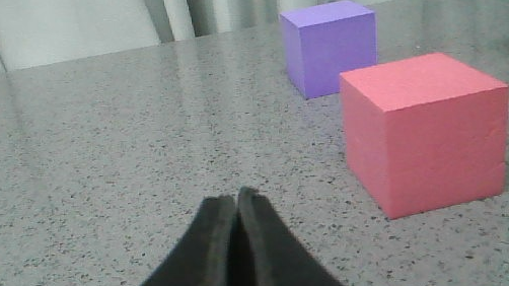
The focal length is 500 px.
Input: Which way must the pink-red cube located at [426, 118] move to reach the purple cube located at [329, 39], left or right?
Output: Left.
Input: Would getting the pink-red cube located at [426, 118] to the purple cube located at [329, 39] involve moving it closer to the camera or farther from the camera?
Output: Farther.
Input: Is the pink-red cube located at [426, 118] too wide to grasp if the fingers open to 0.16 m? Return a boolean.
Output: False
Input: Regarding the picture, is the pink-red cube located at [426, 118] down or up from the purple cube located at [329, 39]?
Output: Down.
